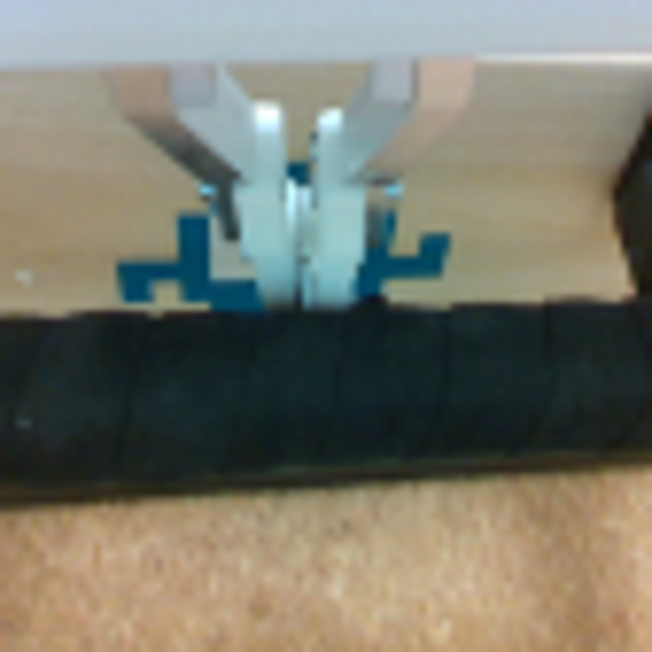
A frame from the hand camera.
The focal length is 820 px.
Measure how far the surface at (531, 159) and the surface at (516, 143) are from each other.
0.3 inches

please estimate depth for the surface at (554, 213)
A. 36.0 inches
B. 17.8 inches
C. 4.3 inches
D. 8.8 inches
D

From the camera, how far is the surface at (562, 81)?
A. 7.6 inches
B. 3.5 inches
A

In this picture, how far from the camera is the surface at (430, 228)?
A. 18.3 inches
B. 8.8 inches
B

